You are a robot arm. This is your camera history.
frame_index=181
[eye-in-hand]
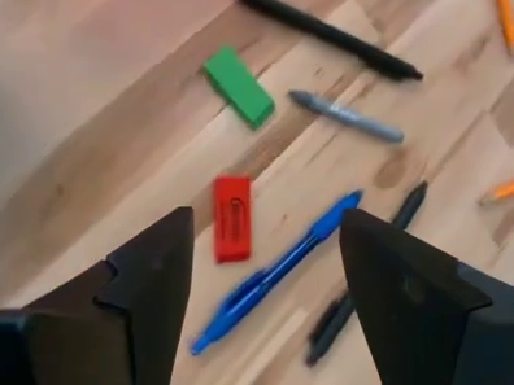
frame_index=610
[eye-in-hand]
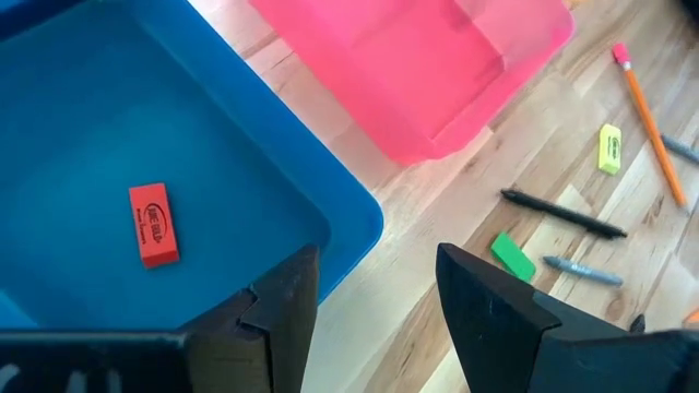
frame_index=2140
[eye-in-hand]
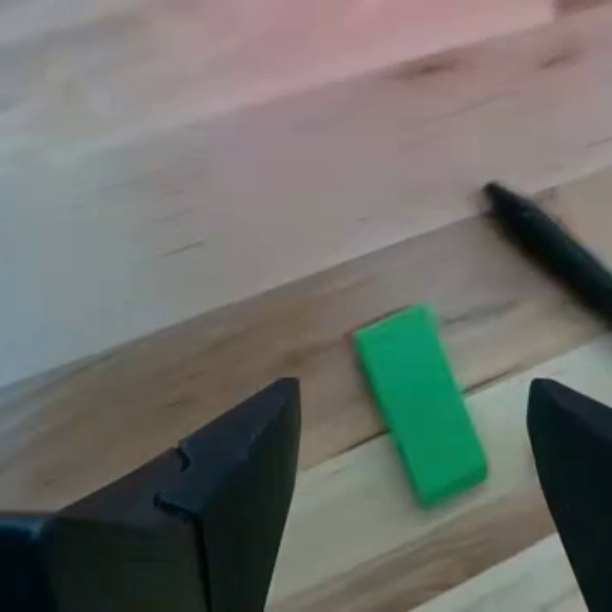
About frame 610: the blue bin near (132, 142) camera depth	9.1 in
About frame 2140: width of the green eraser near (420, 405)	0.8 in
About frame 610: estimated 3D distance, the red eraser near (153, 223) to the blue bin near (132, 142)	2.3 in
